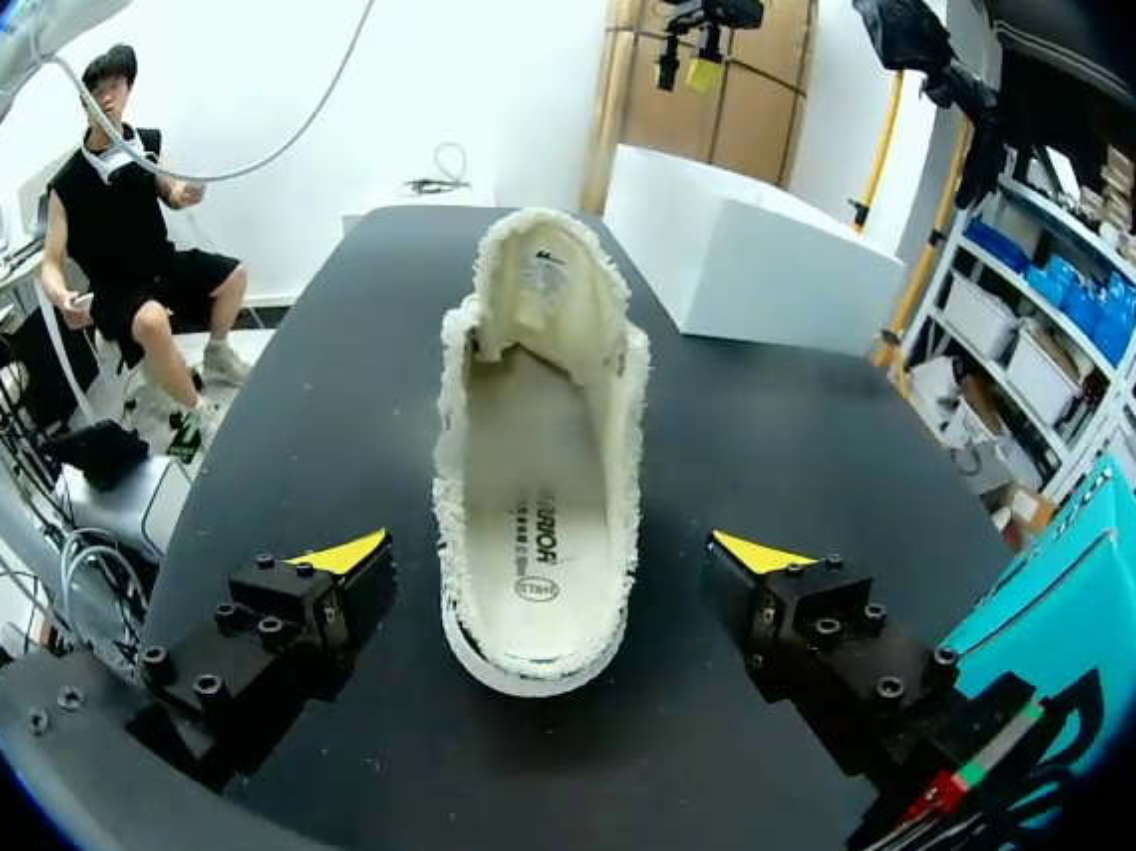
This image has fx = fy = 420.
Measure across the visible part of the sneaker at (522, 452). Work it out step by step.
Actual size ≈ 7.9 cm
Edges: (435, 447), (640, 459)
Size in the image = √((640 - 435)² + (459 - 447)²) = 205 px
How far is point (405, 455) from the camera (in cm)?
23.4
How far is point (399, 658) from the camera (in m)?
0.14
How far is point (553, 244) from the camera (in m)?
0.19
